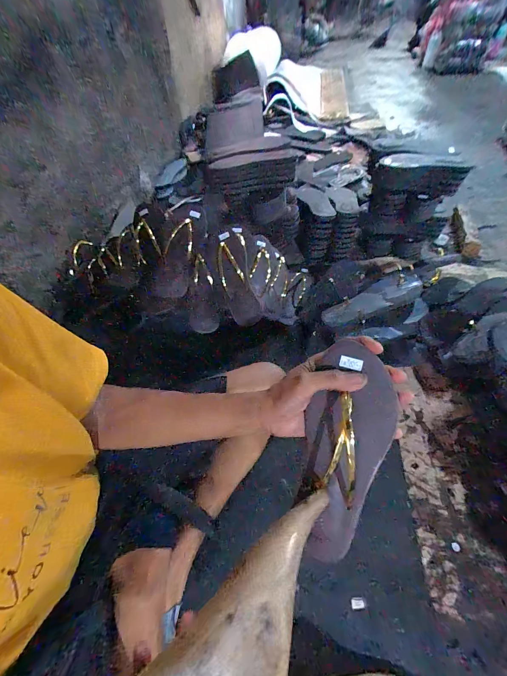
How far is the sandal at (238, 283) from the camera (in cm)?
68.6
